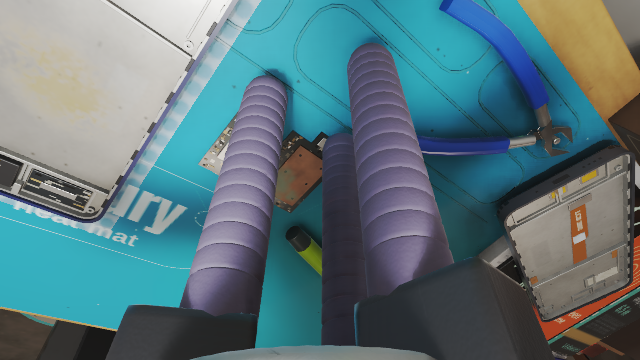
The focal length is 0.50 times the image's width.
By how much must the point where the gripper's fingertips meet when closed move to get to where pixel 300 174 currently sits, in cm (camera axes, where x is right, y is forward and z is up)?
(-1.3, 3.6, -3.2)

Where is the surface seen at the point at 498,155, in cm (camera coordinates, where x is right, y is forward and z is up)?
(10.4, 19.1, 1.4)

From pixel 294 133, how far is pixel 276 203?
4.4cm

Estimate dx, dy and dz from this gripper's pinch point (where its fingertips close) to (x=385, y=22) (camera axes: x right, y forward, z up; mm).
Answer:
(25, 1, 32)

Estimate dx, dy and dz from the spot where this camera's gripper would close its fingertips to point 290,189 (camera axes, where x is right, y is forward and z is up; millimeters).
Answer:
(-18, 39, -40)

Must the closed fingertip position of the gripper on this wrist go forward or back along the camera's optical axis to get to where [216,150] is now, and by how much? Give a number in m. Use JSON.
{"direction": "forward", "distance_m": 0.020}

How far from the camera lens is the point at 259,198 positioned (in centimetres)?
8.5

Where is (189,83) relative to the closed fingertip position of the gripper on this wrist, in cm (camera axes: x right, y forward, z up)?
(-5.8, 0.2, 0.6)

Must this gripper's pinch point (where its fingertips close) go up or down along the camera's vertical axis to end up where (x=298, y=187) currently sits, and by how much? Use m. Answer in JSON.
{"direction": "down", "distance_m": 0.039}

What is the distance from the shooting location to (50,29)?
116mm

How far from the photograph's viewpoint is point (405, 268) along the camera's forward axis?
56mm

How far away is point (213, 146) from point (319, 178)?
57 mm

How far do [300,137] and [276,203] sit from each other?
0.04 metres

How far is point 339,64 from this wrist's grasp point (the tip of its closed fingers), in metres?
0.02

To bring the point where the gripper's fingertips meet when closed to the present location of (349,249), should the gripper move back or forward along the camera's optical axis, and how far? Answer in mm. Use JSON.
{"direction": "back", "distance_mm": 33}

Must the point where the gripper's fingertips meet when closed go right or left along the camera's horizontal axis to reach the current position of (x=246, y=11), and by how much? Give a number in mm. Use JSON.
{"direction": "left", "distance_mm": 31}

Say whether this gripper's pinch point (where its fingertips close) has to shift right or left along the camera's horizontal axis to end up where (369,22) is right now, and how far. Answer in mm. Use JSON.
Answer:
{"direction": "right", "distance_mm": 18}

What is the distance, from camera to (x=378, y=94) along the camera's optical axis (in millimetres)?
91

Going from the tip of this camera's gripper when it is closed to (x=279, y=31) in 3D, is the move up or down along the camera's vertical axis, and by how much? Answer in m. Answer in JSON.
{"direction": "up", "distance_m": 0.026}

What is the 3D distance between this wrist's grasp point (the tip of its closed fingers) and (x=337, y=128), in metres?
0.03
